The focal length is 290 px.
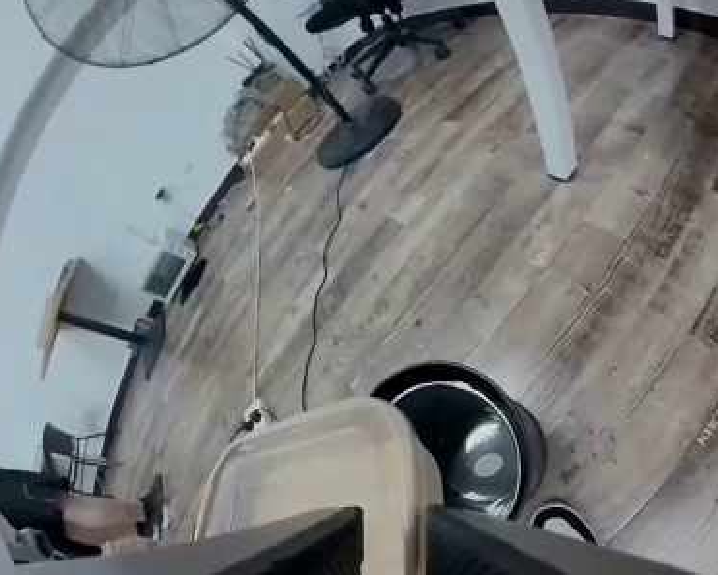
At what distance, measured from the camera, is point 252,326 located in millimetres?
1169

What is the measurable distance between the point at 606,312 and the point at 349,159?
108.7cm

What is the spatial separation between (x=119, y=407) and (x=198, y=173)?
225.0cm

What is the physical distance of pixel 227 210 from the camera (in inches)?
80.85

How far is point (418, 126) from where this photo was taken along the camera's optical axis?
1.090 meters

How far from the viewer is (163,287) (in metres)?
2.015

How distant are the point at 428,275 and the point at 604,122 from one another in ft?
2.143

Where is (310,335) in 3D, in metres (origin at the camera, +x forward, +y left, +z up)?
(0.911, 0.151, -0.146)

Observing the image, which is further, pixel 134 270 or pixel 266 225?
pixel 134 270

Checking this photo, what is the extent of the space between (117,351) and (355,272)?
252.2 cm

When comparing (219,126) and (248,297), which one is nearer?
(248,297)

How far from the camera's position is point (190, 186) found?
82.76 inches

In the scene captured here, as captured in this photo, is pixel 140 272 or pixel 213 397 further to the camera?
pixel 140 272

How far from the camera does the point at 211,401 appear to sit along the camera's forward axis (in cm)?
116.1

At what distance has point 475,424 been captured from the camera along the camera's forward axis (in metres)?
0.472

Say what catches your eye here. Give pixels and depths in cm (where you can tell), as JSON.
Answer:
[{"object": "container", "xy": [316, 494]}, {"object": "open bin", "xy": [461, 428], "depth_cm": 47.2}]

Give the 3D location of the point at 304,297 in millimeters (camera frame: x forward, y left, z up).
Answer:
(1018, 184, -30)

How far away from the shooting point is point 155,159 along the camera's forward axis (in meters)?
1.893
